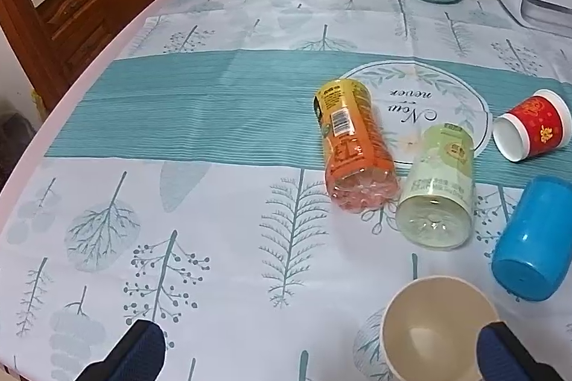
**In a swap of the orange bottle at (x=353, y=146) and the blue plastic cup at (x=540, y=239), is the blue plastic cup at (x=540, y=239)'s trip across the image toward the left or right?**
left

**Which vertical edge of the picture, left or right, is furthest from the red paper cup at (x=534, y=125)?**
left

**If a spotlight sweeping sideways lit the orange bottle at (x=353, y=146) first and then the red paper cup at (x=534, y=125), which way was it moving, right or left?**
right

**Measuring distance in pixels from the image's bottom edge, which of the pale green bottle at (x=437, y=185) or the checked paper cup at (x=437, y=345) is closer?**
the checked paper cup

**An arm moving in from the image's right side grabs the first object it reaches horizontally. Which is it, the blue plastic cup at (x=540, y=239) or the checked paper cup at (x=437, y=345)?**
the blue plastic cup

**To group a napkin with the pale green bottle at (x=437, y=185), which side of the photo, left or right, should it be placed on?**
right

